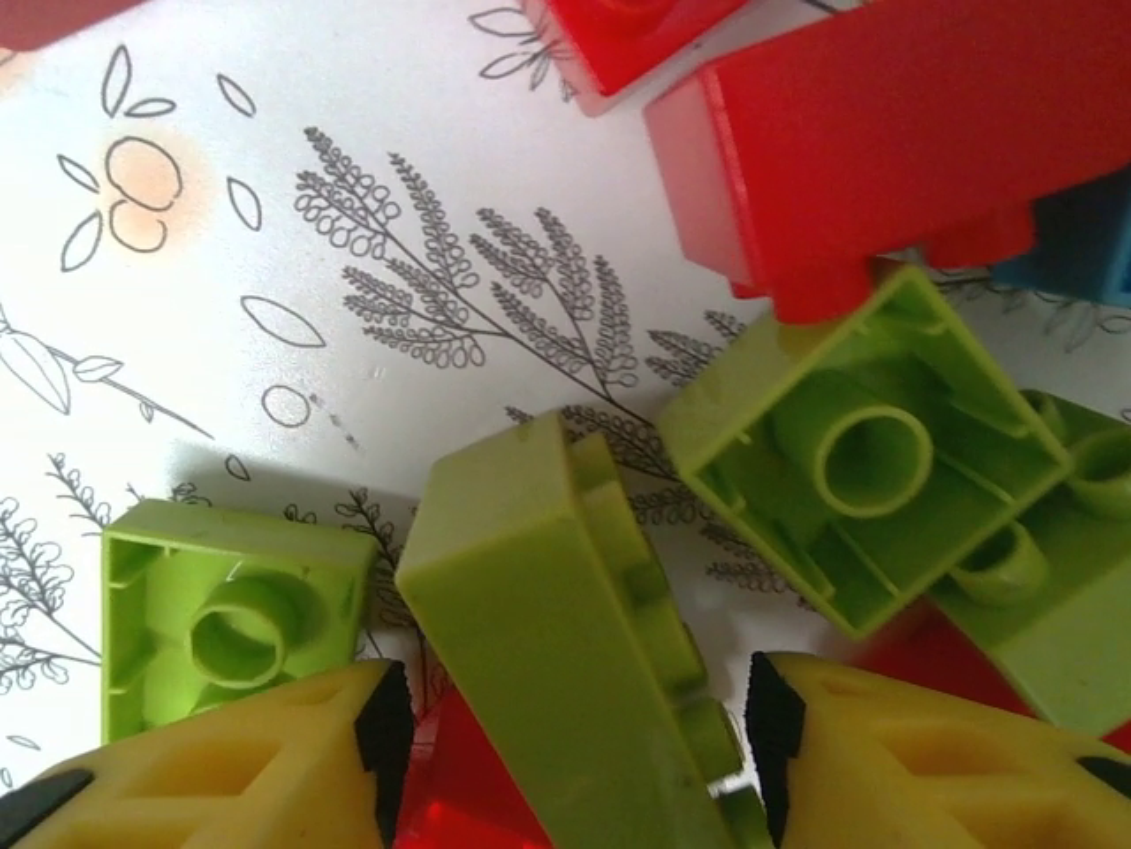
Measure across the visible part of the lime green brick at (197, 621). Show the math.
True size ≈ 3.2 cm
Opposite edges: (103, 621), (359, 621)
Apparent size = 359 - 103 = 256 px
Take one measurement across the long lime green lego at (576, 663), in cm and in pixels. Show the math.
True size ≈ 2.4 cm
Opposite edges: (472, 710), (680, 617)
Apparent size = sqrt((680 - 472)^2 + (710 - 617)^2) = 228 px
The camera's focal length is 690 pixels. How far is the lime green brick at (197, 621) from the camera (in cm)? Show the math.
Distance from the camera = focal length * true size / apparent size = 690 * 3.2 / 256 = 8.6 cm
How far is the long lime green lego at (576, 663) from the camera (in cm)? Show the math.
Distance from the camera = focal length * true size / apparent size = 690 * 2.4 / 228 = 7.3 cm
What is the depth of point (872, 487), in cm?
7.8
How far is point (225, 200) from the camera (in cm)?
8.4
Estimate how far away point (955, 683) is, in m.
0.097
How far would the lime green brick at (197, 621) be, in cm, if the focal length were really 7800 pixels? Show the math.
Distance from the camera = focal length * true size / apparent size = 7800 * 3.2 / 256 = 97.5 cm
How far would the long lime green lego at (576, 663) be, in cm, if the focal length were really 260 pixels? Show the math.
Distance from the camera = focal length * true size / apparent size = 260 * 2.4 / 228 = 2.7 cm
